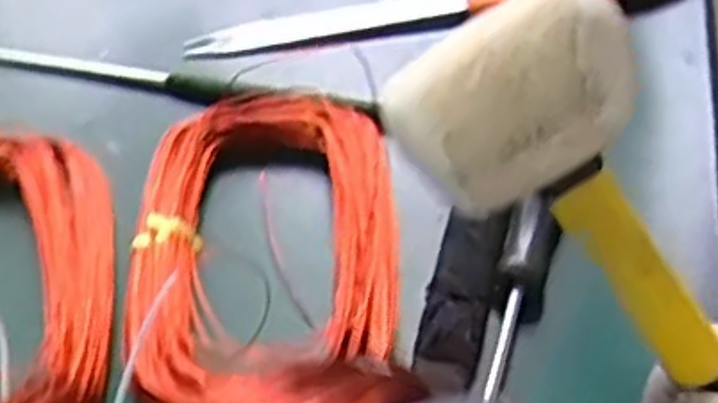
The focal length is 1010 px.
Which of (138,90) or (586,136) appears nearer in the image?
(586,136)

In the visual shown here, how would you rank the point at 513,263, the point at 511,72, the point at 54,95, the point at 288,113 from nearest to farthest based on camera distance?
1. the point at 511,72
2. the point at 513,263
3. the point at 288,113
4. the point at 54,95

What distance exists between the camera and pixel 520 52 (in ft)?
0.894

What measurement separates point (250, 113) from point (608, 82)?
25.7cm

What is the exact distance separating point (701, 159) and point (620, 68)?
9.70 inches

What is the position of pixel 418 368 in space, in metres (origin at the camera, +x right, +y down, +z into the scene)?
(0.025, 0.071, 0.433)

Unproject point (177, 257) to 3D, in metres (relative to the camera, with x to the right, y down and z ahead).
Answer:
(-0.082, 0.026, 0.455)

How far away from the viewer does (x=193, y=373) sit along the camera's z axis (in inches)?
16.76

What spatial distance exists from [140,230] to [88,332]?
5.9 centimetres

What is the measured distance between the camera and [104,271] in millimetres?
460

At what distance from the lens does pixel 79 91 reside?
55.4cm

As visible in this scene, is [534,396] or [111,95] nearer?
[534,396]

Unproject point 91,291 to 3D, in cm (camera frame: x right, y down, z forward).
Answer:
(-12.1, 4.1, 45.0)

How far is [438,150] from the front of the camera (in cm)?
28.4

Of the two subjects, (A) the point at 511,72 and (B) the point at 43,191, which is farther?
(B) the point at 43,191

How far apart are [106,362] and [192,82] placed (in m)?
0.167

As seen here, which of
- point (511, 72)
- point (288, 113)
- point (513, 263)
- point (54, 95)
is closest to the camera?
point (511, 72)

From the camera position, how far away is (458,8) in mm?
590

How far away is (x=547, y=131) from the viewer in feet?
0.904

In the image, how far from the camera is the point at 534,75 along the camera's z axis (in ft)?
0.881

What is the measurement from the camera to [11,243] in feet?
1.659

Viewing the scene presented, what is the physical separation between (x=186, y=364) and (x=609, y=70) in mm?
230

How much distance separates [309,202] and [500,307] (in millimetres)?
118
